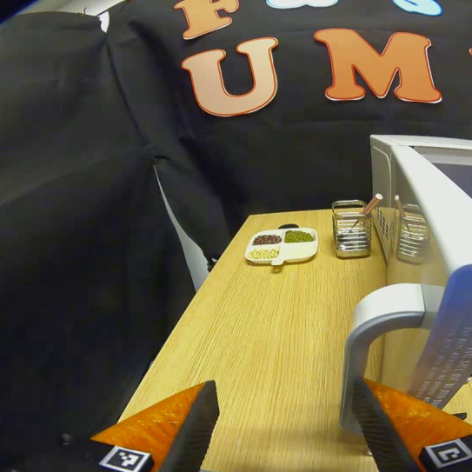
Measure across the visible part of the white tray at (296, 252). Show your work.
True size ≈ 16.8 cm
Opposite edges: (245, 250), (317, 243)
Apparent size = √((317 − 245)² + (250 − 243)²) = 72 px
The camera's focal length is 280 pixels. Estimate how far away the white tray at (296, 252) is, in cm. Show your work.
Distance from the camera = focal length × true size ÷ apparent size = 280 × 16.8 ÷ 72 = 65.3 cm
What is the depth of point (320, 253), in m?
0.613
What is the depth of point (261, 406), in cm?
29.4
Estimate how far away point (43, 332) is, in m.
0.460
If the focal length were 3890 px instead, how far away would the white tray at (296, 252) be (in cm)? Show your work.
Distance from the camera = focal length × true size ÷ apparent size = 3890 × 16.8 ÷ 72 = 907.7 cm
